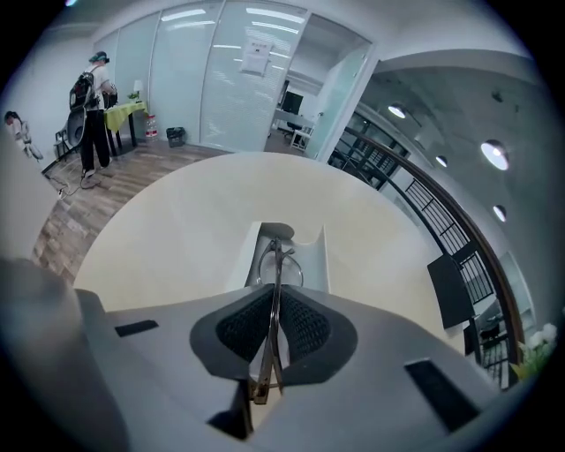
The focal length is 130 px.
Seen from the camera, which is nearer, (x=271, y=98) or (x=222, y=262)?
(x=222, y=262)

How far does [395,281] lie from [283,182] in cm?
32.3

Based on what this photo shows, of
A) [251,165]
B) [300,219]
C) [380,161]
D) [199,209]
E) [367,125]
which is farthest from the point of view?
[380,161]

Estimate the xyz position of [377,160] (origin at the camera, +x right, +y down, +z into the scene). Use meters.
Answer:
(4.406, -2.834, 4.963)

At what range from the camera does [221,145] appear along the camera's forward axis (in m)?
1.95

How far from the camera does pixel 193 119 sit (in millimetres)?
1597

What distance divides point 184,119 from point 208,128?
0.49 m

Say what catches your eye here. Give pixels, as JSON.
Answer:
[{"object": "case", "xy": [304, 251]}]

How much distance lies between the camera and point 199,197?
19.6 cm

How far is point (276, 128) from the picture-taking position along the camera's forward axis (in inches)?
156.99

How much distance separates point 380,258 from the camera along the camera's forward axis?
0.24 m

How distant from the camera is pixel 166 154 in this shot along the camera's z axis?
156.8cm

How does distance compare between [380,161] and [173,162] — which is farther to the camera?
[380,161]

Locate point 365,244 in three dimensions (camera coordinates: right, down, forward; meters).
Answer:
(0.181, 0.046, 0.252)

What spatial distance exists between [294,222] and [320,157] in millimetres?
2171

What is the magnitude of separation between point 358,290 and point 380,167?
7256 millimetres

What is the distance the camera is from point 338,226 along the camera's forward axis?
25.9cm

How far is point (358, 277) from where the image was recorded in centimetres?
19.1
